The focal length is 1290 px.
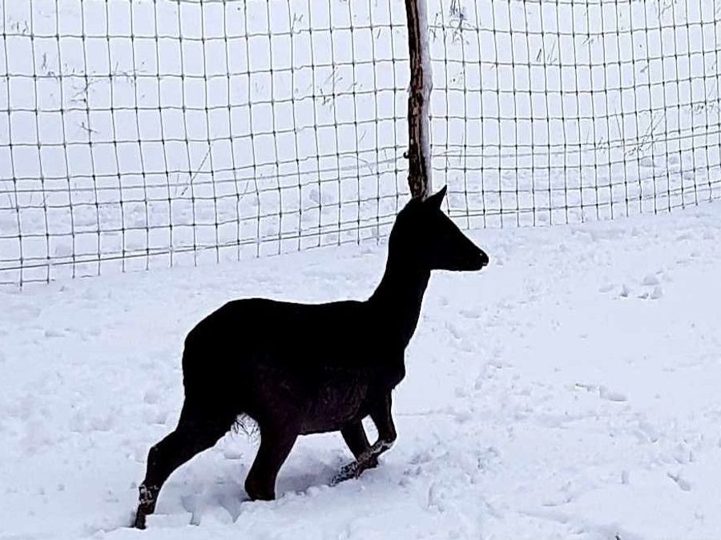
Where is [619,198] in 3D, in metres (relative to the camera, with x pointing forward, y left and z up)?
(8.84, -1.76, 0.49)

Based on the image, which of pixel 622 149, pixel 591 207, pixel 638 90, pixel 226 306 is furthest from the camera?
pixel 638 90

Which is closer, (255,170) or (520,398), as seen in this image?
(520,398)

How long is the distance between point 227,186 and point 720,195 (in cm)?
345

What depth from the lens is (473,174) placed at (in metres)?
9.82

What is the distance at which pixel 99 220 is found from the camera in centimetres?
819

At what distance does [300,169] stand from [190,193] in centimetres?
104

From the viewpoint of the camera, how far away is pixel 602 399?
4975mm

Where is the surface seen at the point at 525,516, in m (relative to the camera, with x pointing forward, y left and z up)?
(3.92, -0.50, -0.74)

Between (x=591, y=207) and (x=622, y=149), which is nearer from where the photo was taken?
(x=591, y=207)

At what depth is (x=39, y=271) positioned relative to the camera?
6957 millimetres

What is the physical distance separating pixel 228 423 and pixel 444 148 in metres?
7.09

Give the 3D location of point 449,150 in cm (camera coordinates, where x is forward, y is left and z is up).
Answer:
(1089, -74, 101)

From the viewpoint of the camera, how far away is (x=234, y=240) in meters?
7.75

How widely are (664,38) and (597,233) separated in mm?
7900

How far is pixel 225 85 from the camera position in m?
12.3

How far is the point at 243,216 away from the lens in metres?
8.38

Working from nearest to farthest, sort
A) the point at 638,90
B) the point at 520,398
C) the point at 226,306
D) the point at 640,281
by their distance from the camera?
the point at 226,306
the point at 520,398
the point at 640,281
the point at 638,90

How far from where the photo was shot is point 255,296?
6.36 m

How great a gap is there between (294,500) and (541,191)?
520 centimetres

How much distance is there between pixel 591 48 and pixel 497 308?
9.02 m

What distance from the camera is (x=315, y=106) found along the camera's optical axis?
37.1 feet

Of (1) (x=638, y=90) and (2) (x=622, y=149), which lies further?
(1) (x=638, y=90)
